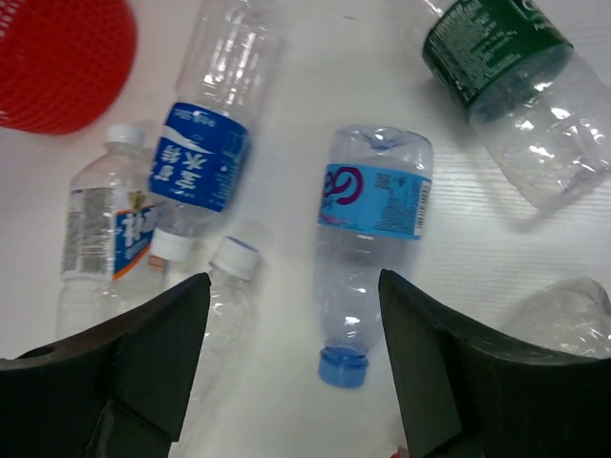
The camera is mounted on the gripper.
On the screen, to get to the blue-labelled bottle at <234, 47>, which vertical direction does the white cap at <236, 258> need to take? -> Up.
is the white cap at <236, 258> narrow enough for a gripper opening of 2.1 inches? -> Yes.
